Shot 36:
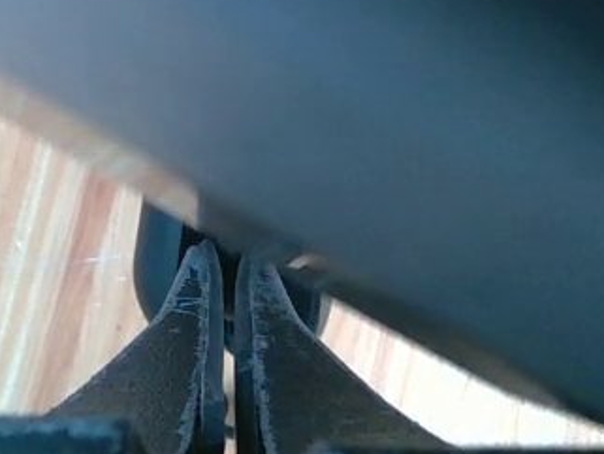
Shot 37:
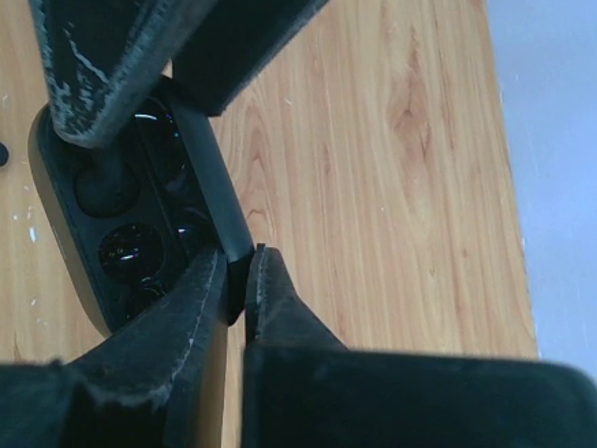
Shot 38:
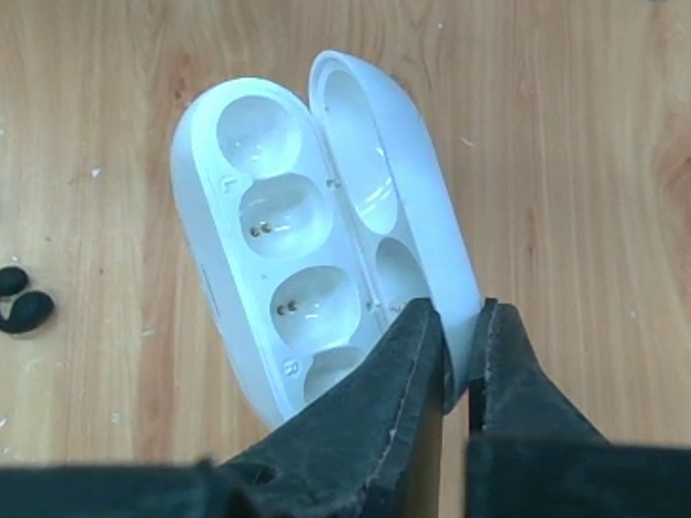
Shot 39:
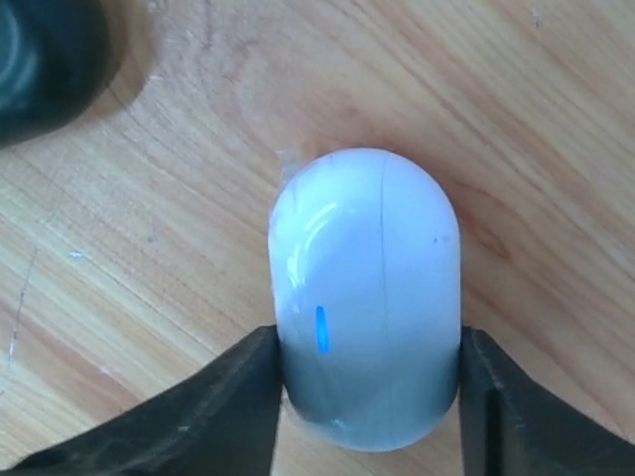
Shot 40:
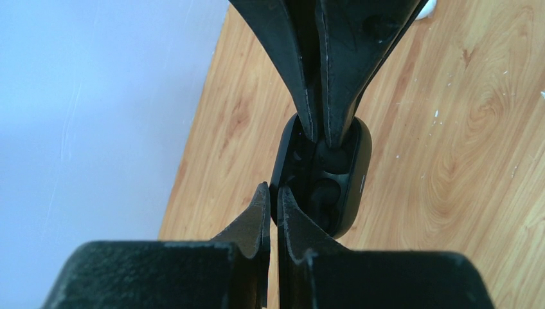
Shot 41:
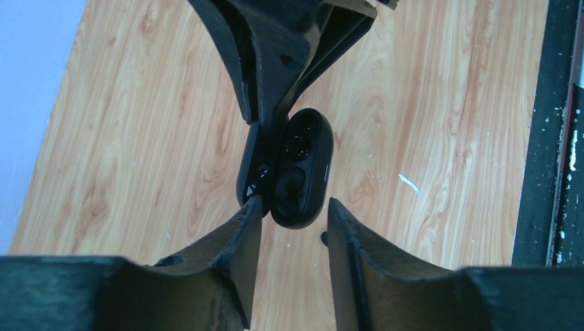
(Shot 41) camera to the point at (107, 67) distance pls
19.4 inches

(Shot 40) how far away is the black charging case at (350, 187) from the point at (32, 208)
23.4 inches

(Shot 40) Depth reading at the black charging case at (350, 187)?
5.1 inches

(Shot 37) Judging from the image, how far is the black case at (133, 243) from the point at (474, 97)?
21.4 inches

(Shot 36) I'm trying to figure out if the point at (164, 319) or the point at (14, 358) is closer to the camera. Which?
The point at (164, 319)

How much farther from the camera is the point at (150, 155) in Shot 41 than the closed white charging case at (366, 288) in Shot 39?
12.7 inches

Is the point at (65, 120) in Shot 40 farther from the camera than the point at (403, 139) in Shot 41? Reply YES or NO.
YES

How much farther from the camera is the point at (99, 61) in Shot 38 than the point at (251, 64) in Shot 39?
9.5 inches

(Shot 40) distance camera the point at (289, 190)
5.1 inches

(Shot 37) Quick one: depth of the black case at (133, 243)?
5.4 inches

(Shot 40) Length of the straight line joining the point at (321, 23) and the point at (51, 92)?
21.7 inches

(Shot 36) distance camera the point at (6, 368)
13.9 inches

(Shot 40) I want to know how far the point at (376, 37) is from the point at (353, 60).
0.4 inches

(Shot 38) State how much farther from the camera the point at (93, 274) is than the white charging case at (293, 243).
8.5 inches

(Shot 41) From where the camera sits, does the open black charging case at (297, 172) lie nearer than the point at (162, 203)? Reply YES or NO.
YES

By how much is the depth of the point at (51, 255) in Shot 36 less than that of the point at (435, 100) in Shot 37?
8.5 inches

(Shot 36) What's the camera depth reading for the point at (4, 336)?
13.9 inches

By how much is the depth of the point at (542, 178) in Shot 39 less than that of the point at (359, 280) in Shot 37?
13.7 inches

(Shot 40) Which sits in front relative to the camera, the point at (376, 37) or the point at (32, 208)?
The point at (376, 37)

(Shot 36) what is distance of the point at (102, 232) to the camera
14.2 inches

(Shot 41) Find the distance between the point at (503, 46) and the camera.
13.3 inches

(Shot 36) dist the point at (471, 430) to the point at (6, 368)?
7.9 inches

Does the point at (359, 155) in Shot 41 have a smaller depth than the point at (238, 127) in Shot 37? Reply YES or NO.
YES

